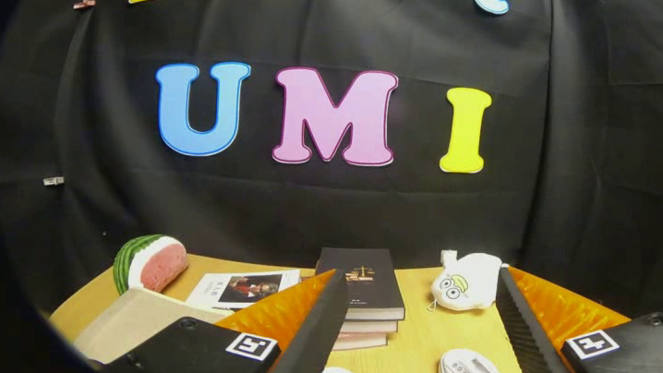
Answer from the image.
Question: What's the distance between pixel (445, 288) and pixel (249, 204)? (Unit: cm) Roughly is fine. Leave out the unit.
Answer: 62

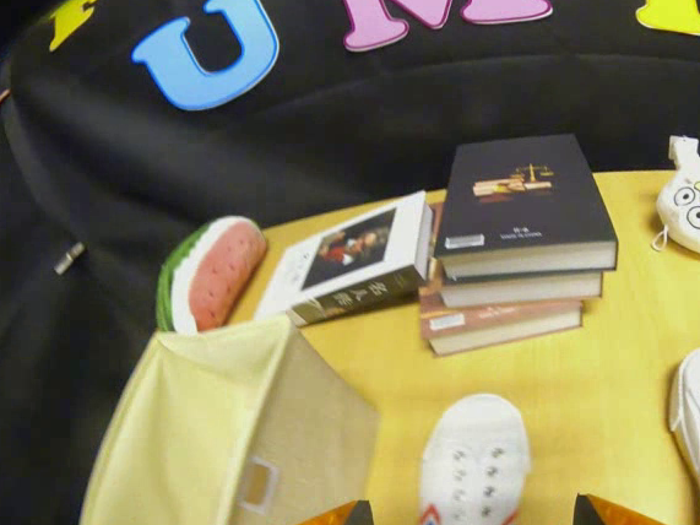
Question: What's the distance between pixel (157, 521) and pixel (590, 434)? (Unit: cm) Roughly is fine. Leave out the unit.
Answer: 43

